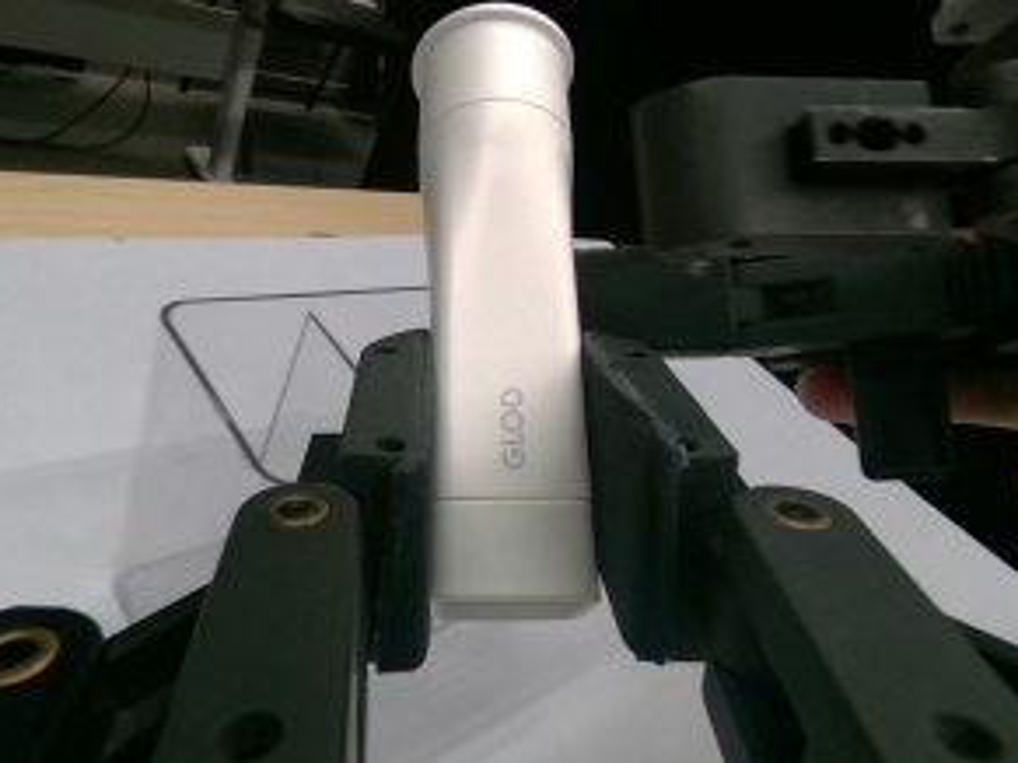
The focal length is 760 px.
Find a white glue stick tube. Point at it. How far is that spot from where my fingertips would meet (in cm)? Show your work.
Where the fingertips would meet: at (519, 406), depth ≈ 11.2 cm
White glue stick tube: at (495, 61), depth ≈ 10.1 cm
Ahead = object depth - fingertip depth = 10.1 - 11.2 = -1.1 cm
Right of the fingertips ≈ -0.4 cm
Down from the fingertips ≈ -4.6 cm
Total distance = sqrt(ahead^2 + right^2 + down^2) = sqrt((-1.1)^2 + (-0.4)^2 + (-4.6)^2) = 4.7 cm
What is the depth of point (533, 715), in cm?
25.0
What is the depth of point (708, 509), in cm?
7.2
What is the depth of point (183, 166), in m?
1.793
